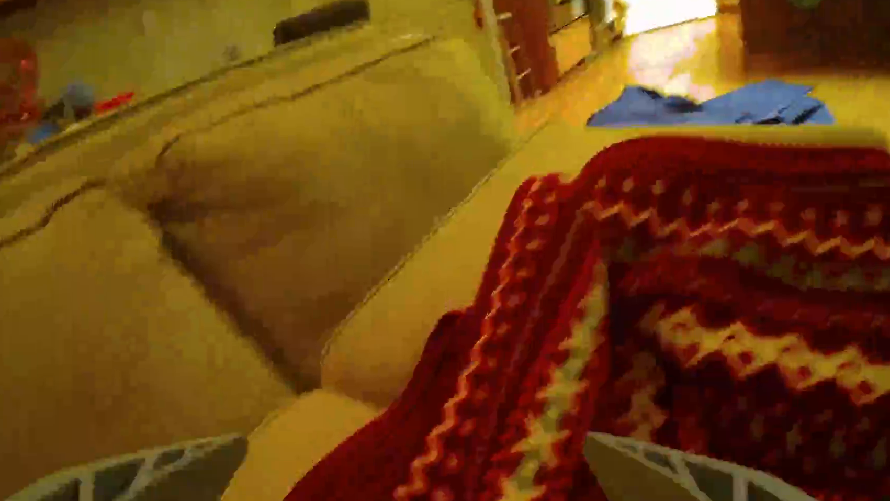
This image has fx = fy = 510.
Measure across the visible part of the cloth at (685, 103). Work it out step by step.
Real span ≈ 109.0 cm
Edges: (607, 105), (821, 101)
Span in pixels = √((821 - 607)² + (105 - 101)²) = 214 px
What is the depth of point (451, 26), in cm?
256.2
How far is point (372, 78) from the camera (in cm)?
70.0
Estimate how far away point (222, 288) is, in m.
0.54
